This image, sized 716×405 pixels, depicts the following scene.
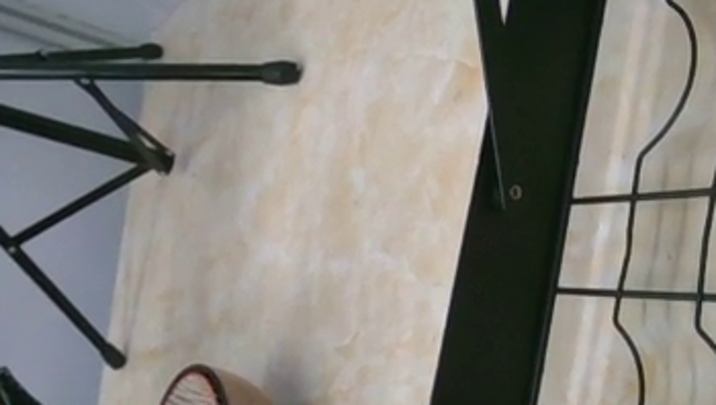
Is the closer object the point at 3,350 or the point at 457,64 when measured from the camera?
the point at 457,64

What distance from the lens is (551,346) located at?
390mm

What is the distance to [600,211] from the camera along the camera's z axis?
0.387 meters

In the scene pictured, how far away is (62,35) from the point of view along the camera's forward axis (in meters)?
0.995

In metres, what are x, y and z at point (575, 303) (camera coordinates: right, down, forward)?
(0.094, 0.044, 0.384)

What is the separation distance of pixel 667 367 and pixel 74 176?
77.4 centimetres

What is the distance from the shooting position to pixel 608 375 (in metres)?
0.360

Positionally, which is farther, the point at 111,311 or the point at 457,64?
the point at 111,311

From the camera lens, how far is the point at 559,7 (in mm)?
371

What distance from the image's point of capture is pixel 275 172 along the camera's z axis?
2.181ft

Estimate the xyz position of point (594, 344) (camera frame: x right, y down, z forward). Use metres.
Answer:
(0.099, 0.060, 0.370)

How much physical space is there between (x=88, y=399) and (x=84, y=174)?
0.249 meters

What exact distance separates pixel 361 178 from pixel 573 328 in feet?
0.696

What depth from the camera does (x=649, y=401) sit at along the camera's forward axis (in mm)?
341

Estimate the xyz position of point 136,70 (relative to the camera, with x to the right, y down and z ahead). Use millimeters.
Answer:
(-166, -97, 667)

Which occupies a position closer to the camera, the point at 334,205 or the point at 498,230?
the point at 498,230

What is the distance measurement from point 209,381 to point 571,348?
0.788 feet

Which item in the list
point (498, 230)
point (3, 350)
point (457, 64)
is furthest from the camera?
point (3, 350)

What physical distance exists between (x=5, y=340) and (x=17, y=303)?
41 millimetres

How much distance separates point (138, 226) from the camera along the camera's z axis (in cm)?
90.7

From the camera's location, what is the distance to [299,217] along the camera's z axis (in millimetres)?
615

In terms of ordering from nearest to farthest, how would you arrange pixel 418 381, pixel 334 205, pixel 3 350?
pixel 418 381
pixel 334 205
pixel 3 350

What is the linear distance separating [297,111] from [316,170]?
0.066 metres
